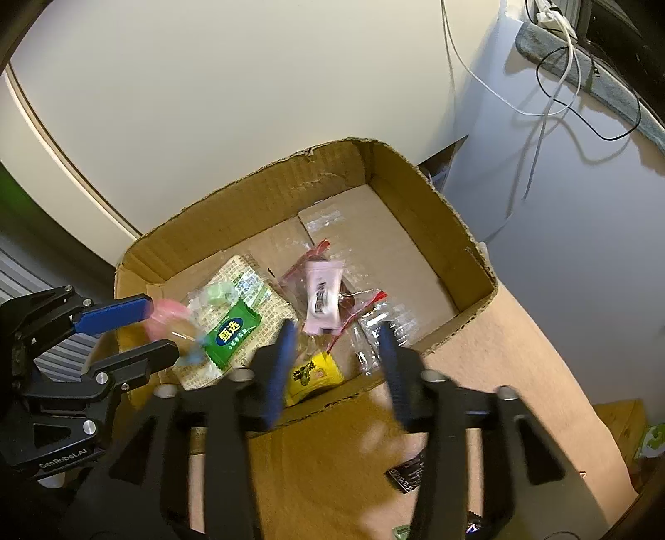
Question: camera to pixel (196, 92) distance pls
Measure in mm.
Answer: About 140mm from the camera.

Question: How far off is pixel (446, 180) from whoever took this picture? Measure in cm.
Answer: About 65.0cm from the camera.

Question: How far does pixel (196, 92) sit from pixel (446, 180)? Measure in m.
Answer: approx 0.669m

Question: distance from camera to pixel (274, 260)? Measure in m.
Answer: Estimated at 0.220m.

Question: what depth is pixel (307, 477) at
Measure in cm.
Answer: Its depth is about 14.0cm.

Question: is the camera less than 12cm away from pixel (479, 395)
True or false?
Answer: true

